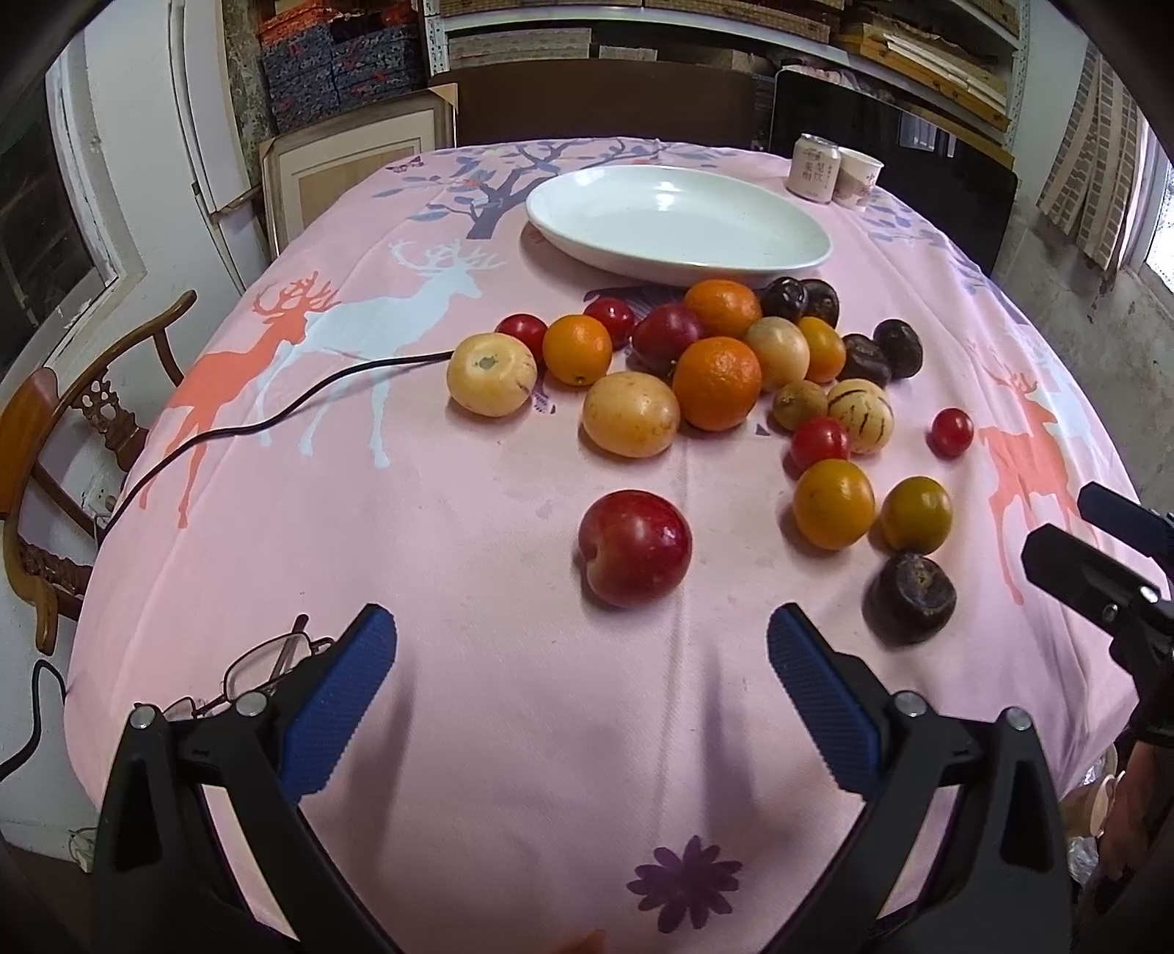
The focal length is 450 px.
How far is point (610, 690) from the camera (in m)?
0.145
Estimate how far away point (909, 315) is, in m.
0.294
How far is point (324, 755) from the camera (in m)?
0.066
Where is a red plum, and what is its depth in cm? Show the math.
Position in the image: (635, 547)
Opposite edges: (625, 489), (646, 604)
Size in pixels = sqrt((646 - 625)^2 + (604 - 489)^2) = 117 px
Actual size ≈ 4.0 cm
Distance from the camera = focal length * actual size / size in pixels = 450 * 4.0 / 117 = 15.4 cm
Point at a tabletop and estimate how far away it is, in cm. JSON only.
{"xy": [456, 528], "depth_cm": 18.4}
